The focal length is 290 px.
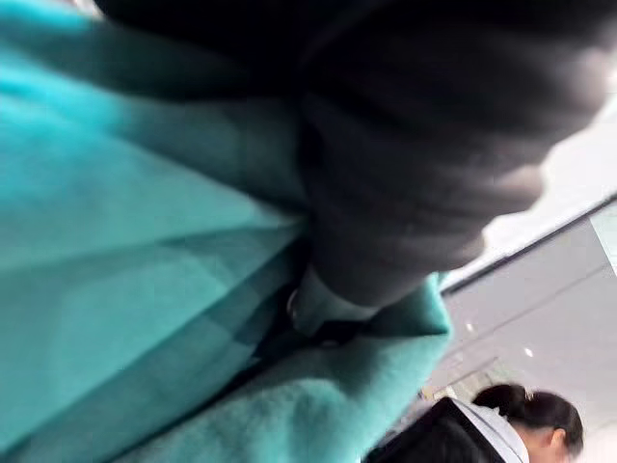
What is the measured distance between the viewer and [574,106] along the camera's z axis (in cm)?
4.8

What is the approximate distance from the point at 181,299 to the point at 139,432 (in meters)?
0.036

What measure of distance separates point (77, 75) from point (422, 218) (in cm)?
8.8

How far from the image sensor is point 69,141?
6.2 cm

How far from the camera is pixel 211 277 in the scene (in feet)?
0.246

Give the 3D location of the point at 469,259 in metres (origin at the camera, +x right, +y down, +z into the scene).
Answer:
(0.037, 0.005, 0.071)

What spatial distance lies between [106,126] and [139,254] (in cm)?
3.0

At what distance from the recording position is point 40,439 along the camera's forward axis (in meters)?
0.064

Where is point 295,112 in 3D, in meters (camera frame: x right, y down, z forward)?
(-0.005, -0.033, 0.074)

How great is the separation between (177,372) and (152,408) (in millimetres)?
10

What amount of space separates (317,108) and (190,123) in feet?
0.107

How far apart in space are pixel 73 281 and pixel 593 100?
0.104 metres

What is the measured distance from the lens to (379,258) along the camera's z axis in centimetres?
6.9

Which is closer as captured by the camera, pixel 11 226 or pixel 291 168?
pixel 11 226

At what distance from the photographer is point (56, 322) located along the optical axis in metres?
0.061

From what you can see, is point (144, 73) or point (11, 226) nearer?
point (11, 226)

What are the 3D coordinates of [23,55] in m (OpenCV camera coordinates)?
(-0.066, -0.042, 0.064)

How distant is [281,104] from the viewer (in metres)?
0.074

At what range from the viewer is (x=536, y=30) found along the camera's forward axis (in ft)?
0.137

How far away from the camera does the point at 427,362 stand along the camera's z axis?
0.268ft
